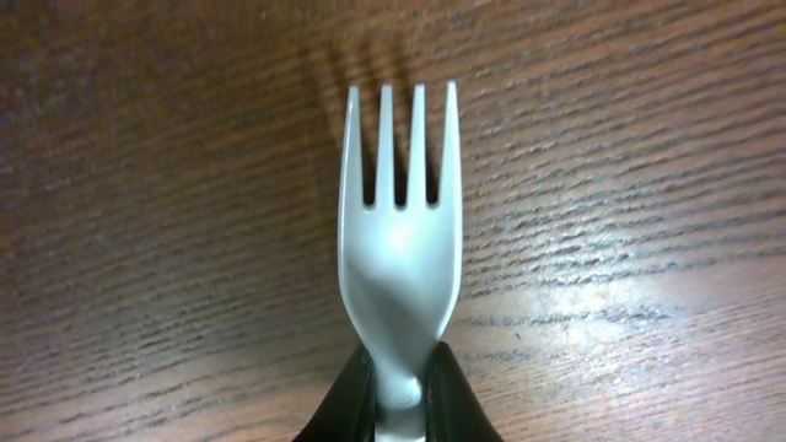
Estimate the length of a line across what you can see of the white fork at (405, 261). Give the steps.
True span ≈ 2.6 cm
Opposite edges: (338, 261), (461, 261)
Span in pixels = 461 − 338 = 123 px
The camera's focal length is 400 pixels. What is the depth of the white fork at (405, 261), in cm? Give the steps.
Distance from the camera = focal length × true span ÷ span in pixels = 400 × 2.6 ÷ 123 = 8.5 cm
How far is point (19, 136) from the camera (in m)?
0.08
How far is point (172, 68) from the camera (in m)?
0.07
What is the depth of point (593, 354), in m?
0.10
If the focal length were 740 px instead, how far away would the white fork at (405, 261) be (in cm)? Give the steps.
Distance from the camera = focal length × true span ÷ span in pixels = 740 × 2.6 ÷ 123 = 15.6 cm
